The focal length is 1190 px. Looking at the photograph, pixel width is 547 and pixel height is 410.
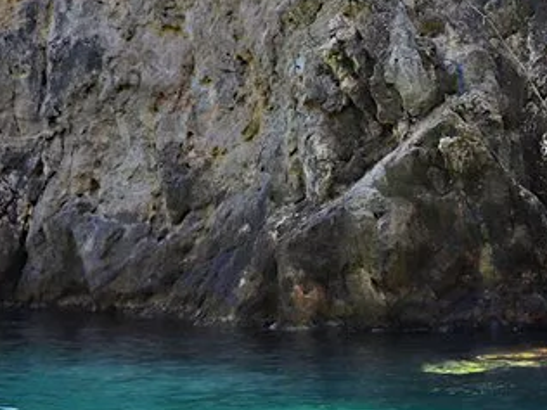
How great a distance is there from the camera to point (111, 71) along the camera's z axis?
4080 cm

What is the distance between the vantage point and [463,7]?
30094 mm

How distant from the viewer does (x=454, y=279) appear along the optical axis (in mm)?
28073

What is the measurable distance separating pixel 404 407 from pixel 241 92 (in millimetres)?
21069

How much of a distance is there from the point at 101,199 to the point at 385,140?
13349 millimetres

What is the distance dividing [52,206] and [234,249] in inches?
384

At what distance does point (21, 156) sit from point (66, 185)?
3.30 meters

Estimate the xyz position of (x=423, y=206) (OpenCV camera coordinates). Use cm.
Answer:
(353, 4, 2785)

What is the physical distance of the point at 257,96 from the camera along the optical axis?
119 feet

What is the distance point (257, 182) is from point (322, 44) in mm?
5316

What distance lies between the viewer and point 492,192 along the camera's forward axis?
2793 cm

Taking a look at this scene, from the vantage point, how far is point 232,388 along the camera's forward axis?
20.0 m

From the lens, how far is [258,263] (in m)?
31.3

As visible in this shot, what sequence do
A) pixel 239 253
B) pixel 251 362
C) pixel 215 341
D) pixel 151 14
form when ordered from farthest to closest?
pixel 151 14 > pixel 239 253 > pixel 215 341 > pixel 251 362

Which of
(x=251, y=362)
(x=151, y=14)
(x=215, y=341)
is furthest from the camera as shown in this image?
(x=151, y=14)

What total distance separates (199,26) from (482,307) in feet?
50.8

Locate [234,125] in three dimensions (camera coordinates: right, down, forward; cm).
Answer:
(-117, -244, 3682)

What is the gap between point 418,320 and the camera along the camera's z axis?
91.7 feet

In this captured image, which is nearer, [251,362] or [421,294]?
[251,362]

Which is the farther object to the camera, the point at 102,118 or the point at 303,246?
the point at 102,118

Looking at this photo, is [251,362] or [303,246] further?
[303,246]

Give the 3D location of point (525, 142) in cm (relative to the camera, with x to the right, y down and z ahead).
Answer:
(621, -155, 2889)

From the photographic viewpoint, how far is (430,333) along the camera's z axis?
2719 cm
